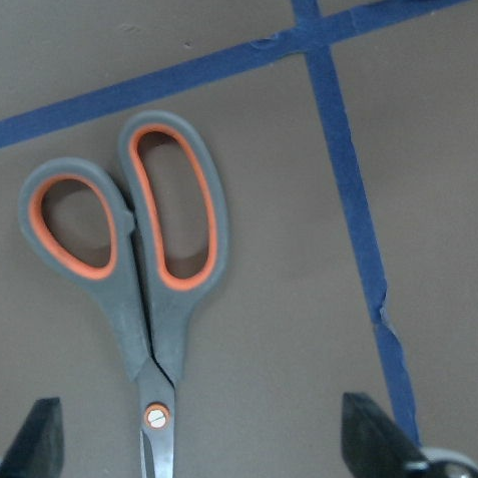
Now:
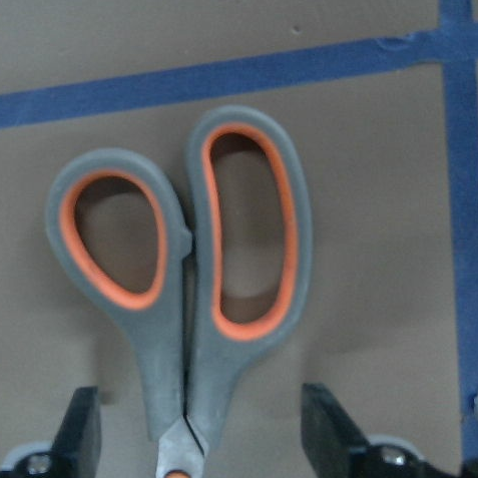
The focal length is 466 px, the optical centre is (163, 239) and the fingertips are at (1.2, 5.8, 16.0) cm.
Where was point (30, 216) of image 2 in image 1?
[7, 221]
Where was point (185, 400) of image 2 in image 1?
[151, 344]
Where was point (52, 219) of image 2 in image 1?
[24, 220]
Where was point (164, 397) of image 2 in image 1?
[133, 344]
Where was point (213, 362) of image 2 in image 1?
[166, 310]
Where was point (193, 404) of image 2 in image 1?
[157, 346]
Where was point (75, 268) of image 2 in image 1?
[48, 254]
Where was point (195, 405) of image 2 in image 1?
[159, 346]
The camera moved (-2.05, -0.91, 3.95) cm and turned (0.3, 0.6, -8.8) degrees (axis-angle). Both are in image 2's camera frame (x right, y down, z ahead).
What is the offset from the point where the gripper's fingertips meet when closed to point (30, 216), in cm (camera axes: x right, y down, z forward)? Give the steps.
Same point in image 1: (7, 221)
Lens distortion: small
Corrected for the turn = (7, 221) rotated by (-0.3, -0.6, 8.8) degrees = (6, 199)
Disparity in x = 6 - 30 = -24 px
Pixels from centre = 6 - 163 = -157 px
Depth = (focal length × move right - pixels from centre × move ahead) / disparity = (466 × (-2.05) - (-157) × 3.95) / (-24) = (-955.3 - (-620.15)) / (-24) = -335.15 / (-24) = 14.0 cm
Right of the camera = (x - centre x) × depth / focal length = (30 - 163) × 14.0 / 466 = -4.0 cm
Down from the camera = (y - centre y) × depth / focal length = (216 - 239) × 14.0 / 466 = -0.7 cm
From the fingertips = (right, down, depth) - fingertips = (-4.0, -0.7, 14.0) - (1.2, 5.8, 16.0) = (-5.2, -6.5, -2.0) cm
Between the fingers? no
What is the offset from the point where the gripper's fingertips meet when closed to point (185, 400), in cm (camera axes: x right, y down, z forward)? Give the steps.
Same point in image 1: (151, 344)
Lens distortion: small
Corrected for the turn = (151, 344) rotated by (-0.3, -0.6, 8.8) degrees = (130, 343)
Disparity in y = 343 - 400 = -57 px
Pixels from centre = 343 - 239 = 104 px
Depth = (focal length × move down - pixels from centre × move ahead) / disparity = (466 × (-0.91) - 104 × 3.95) / (-57) = (-424.06 - 410.8) / (-57) = -834.86 / (-57) = 14.6 cm
Right of the camera = (x - centre x) × depth / focal length = (185 - 163) × 14.6 / 466 = 0.7 cm
Down from the camera = (y - centre y) × depth / focal length = (400 - 239) × 14.6 / 466 = 5.0 cm
From the fingertips = (right, down, depth) - fingertips = (0.7, 5.0, 14.6) - (1.2, 5.8, 16.0) = (-0.5, -0.8, -1.4) cm
Between the fingers? yes
